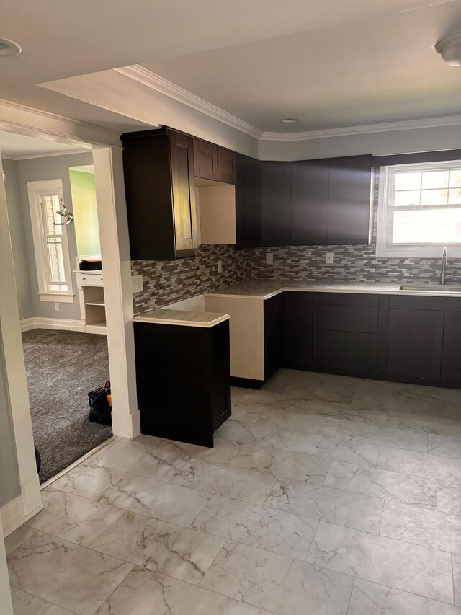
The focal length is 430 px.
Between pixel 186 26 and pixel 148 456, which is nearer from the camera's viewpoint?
pixel 186 26

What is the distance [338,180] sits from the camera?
4.40 m

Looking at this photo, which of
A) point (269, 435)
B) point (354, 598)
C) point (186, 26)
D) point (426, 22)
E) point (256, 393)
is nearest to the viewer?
point (186, 26)

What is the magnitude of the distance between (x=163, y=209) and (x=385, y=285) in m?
2.49

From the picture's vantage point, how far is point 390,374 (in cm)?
416

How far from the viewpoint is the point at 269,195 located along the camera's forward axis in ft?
15.0

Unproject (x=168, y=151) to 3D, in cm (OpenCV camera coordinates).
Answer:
(-40, -102, 283)

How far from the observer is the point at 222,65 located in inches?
102

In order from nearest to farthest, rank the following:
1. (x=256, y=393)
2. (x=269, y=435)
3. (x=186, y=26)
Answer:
1. (x=186, y=26)
2. (x=269, y=435)
3. (x=256, y=393)

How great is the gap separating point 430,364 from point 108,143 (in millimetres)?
3269

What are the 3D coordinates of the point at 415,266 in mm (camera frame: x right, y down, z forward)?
(1875, -417, 4410)

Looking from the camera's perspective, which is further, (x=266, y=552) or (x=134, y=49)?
(x=266, y=552)

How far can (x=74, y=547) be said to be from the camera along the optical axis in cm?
213

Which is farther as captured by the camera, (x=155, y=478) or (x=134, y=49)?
(x=155, y=478)

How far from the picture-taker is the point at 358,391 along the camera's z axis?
4.00 metres

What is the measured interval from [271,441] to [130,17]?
2.62 meters

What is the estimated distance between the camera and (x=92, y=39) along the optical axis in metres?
1.46

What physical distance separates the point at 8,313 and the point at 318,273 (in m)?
3.39

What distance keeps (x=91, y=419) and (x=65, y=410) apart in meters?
0.40

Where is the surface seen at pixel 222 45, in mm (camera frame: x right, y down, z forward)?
(-29, -930, 1546)

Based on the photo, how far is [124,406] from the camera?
3180 millimetres

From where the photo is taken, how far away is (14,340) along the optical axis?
7.36 ft

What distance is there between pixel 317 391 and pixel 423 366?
1.00 m
